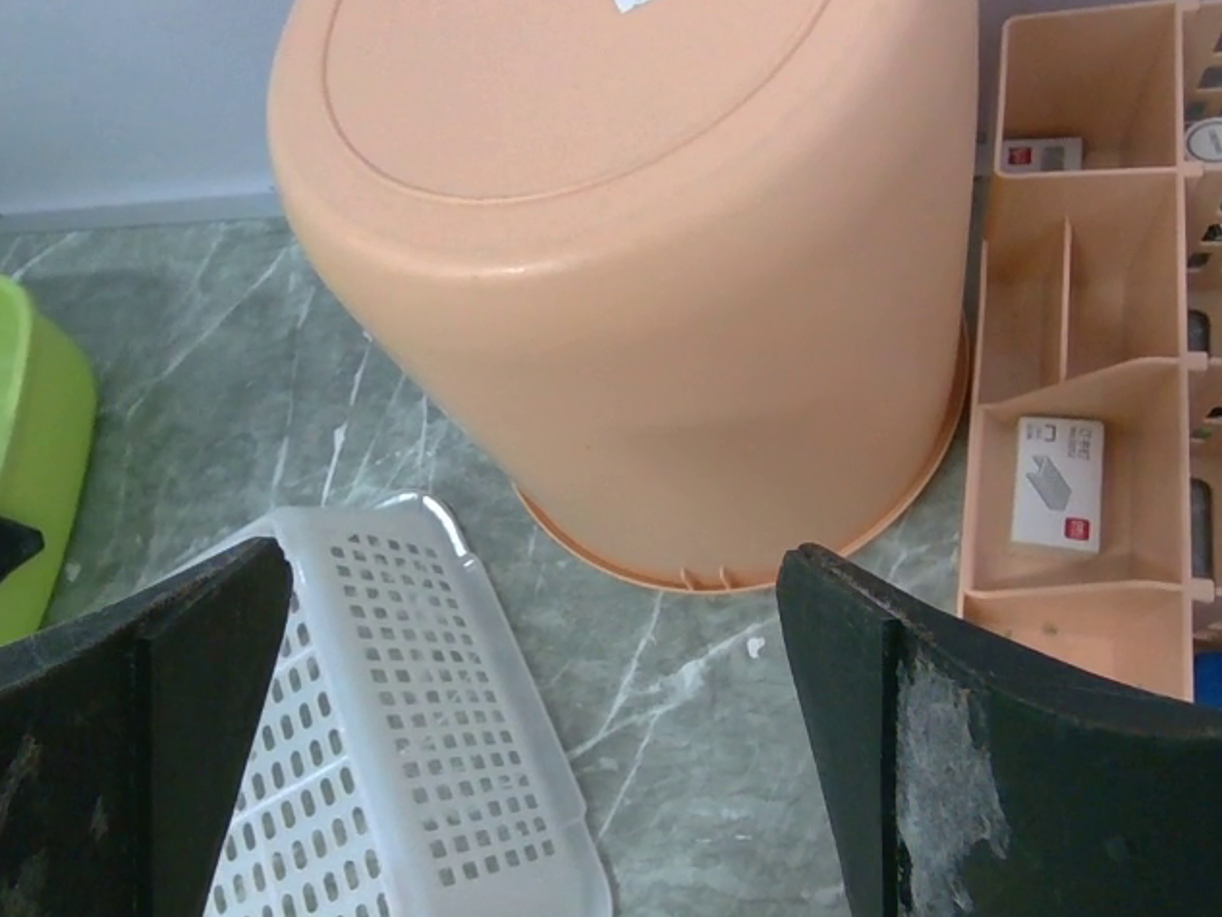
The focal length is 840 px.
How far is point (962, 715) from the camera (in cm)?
8.5
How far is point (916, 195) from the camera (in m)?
0.209
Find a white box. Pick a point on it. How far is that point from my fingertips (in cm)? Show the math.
Where the fingertips would meet: at (530, 563), depth ≈ 14.9 cm
White box: at (1056, 462), depth ≈ 33.0 cm
Ahead = object depth − fingertip depth = 33.0 − 14.9 = 18.1 cm
Right of the fingertips ≈ 20.1 cm
Down from the fingertips ≈ -1.7 cm
Straight-line distance = √(ahead² + right² + down²) = √(18.1² + 20.1² + (-1.7)²) = 27.1 cm
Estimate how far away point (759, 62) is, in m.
0.191
